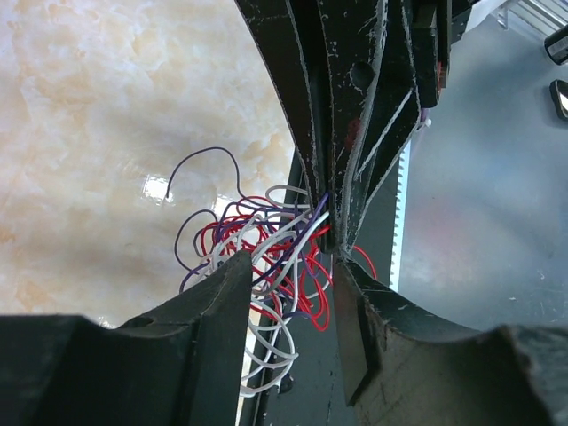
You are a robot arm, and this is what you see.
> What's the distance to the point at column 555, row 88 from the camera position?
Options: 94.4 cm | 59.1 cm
59.1 cm
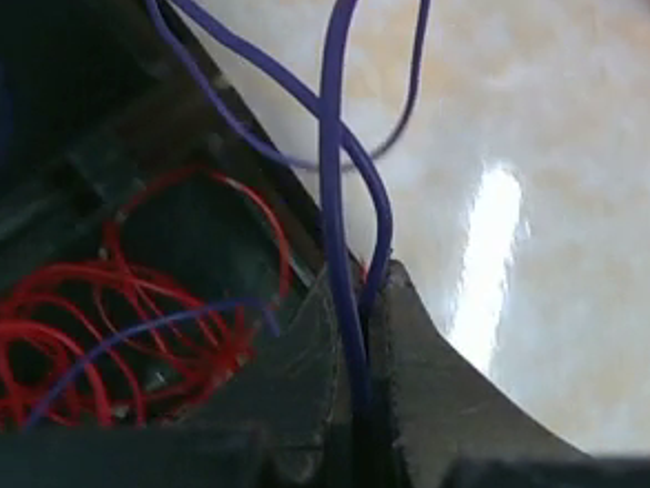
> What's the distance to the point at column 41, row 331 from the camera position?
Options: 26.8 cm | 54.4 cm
26.8 cm
